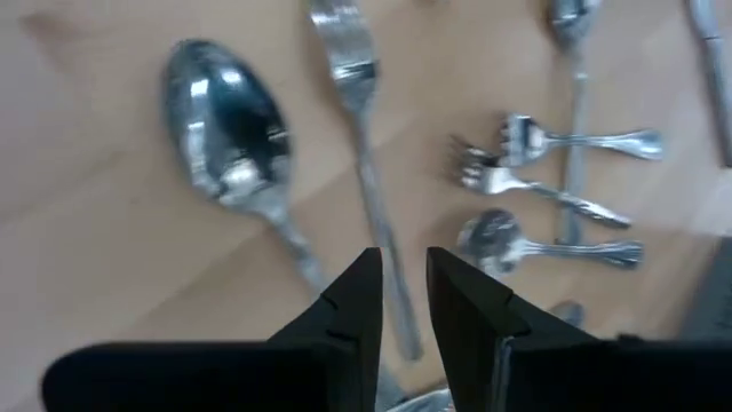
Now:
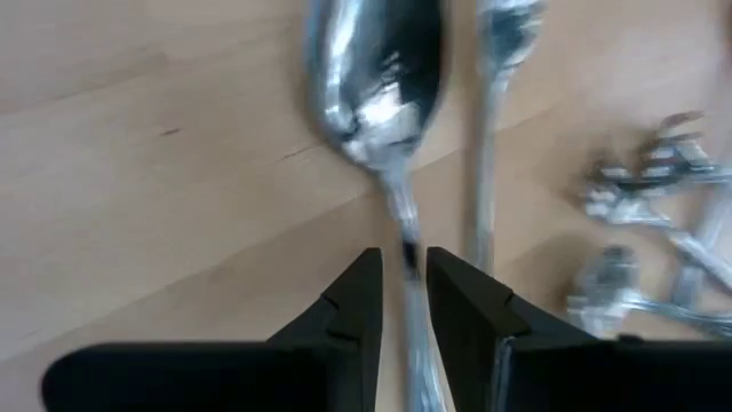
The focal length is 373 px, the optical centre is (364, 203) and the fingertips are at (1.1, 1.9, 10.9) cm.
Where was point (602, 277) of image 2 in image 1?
[487, 236]
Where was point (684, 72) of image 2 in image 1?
[521, 66]
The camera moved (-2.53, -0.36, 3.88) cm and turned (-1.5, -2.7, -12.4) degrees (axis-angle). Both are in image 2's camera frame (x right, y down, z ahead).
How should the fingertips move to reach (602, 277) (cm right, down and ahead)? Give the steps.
Match in image 1: (487, 236)
Lens distortion: small
Without the rotation = (487, 236) rotated by (1.5, 2.7, 12.4) degrees = (497, 255)
Parallax in x = 497 - 602 = -105 px
Pixels from centre = 497 - 364 = 133 px
Depth = (focal length * move right - pixels from centre * move ahead) / parallax = (373 * (-2.53) - 133 * 3.88) / (-105) = (-943.69 - 516.04) / (-105) = -1459.73 / (-105) = 13.9 cm
Right of the camera = (x - centre x) * depth / focal length = (602 - 364) * 13.9 / 373 = 8.9 cm
Down from the camera = (y - centre y) * depth / focal length = (277 - 203) * 13.9 / 373 = 2.8 cm
From the fingertips = (right, down, depth) - fingertips = (8.9, 2.8, 13.9) - (1.1, 1.9, 10.9) = (7.8, 0.9, 3.0) cm
If I closed now, would that point be between the fingertips? no
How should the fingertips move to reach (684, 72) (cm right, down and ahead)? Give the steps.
Match in image 1: (521, 66)
Lens distortion: small
Without the rotation = (521, 66) rotated by (1.5, 2.7, 12.4) degrees = (571, 92)
Parallax in x = 571 - 684 = -113 px
Pixels from centre = 571 - 364 = 207 px
Depth = (focal length * move right - pixels from centre * move ahead) / parallax = (373 * (-2.53) - 207 * 3.88) / (-113) = (-943.69 - 803.16) / (-113) = -1746.85 / (-113) = 15.5 cm
Right of the camera: about 13.5 cm
Down from the camera: about -5.5 cm
From the fingertips = (right, down, depth) - fingertips = (13.5, -5.5, 15.5) - (1.1, 1.9, 10.9) = (12.4, -7.4, 4.6) cm
If I closed now, would that point be between the fingertips? no
